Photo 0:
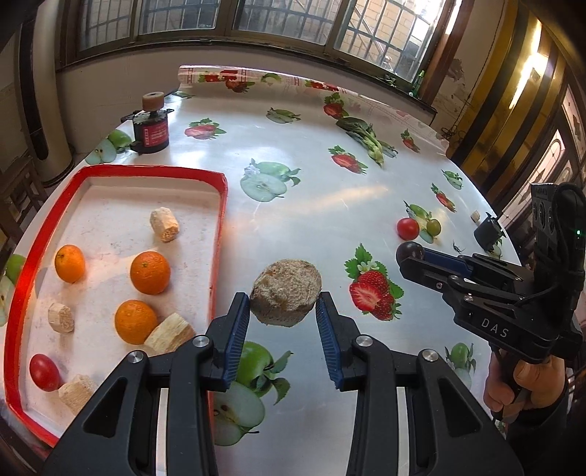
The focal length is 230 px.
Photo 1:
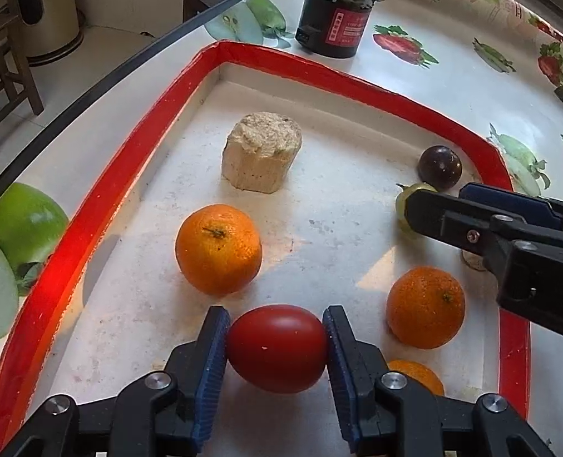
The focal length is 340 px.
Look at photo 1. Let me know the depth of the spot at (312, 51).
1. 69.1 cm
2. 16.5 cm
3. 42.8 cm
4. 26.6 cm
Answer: 4
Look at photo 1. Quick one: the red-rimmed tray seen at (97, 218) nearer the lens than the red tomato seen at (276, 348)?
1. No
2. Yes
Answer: 1
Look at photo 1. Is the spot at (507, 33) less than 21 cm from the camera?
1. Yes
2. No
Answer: 2
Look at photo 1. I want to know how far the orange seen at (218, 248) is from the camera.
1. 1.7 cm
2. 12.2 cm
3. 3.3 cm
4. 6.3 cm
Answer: 2
